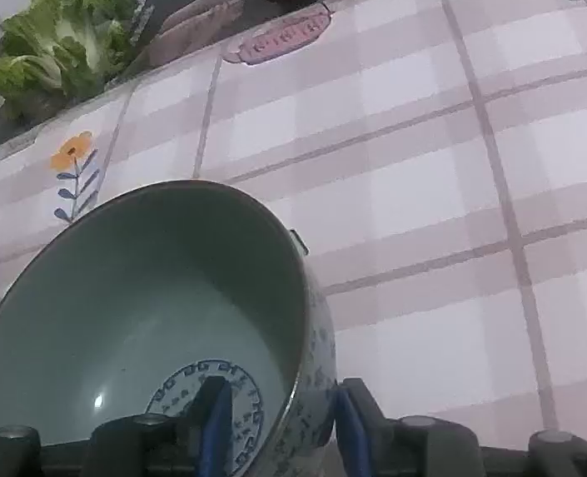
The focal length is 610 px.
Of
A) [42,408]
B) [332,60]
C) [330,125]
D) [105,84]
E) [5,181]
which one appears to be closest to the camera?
[42,408]

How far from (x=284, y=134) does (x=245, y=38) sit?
0.12 meters

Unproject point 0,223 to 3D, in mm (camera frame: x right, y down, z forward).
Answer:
(-200, -11, 393)

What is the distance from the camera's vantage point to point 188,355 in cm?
18.7

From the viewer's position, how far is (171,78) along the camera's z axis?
40.5 centimetres

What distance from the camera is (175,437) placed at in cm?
9.6

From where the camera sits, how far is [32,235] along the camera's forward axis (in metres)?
0.36

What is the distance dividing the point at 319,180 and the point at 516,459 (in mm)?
199

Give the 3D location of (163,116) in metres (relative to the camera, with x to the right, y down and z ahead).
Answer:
(-0.080, -0.076, 0.377)

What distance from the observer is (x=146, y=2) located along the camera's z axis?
67.9cm

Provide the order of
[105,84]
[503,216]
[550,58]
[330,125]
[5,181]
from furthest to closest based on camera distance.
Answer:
[105,84] > [5,181] > [330,125] > [550,58] > [503,216]

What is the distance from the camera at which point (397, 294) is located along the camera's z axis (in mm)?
221

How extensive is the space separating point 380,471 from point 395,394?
109 millimetres

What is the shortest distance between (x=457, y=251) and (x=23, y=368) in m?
0.15

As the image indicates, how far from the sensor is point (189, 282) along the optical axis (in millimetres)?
187

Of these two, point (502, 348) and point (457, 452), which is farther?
point (502, 348)

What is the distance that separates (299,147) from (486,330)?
5.50 inches

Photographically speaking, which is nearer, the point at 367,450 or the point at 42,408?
the point at 367,450

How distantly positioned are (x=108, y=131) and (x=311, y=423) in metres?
0.32

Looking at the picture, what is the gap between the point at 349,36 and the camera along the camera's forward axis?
341 millimetres

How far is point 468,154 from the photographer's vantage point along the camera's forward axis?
0.25 metres

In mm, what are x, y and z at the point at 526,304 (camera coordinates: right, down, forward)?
(77, 21, 194)

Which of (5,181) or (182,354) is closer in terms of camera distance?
(182,354)
